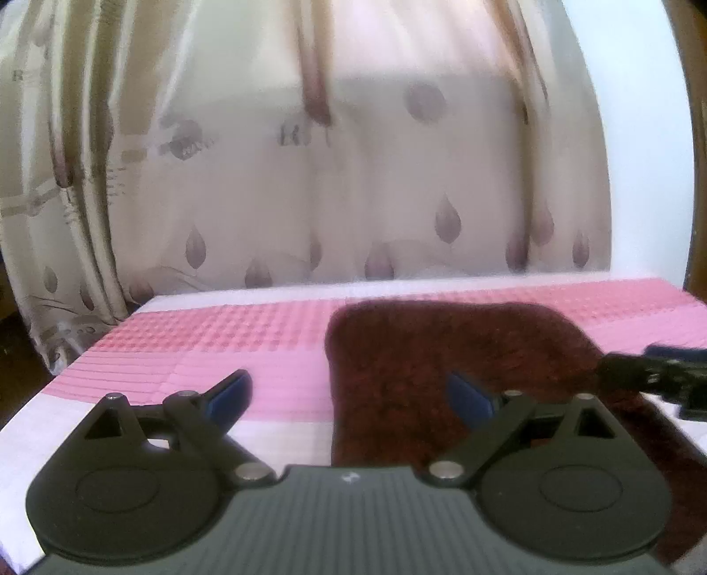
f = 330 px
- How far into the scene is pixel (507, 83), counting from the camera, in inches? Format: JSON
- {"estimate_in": 18.3}
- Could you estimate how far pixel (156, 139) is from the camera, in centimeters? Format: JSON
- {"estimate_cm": 50.9}
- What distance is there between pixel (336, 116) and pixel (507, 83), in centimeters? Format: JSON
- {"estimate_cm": 32.5}
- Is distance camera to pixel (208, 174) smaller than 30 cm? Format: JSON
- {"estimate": false}
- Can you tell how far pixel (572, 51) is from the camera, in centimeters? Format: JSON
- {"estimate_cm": 41.6}
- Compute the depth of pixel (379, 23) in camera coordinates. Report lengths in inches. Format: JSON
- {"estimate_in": 17.3}
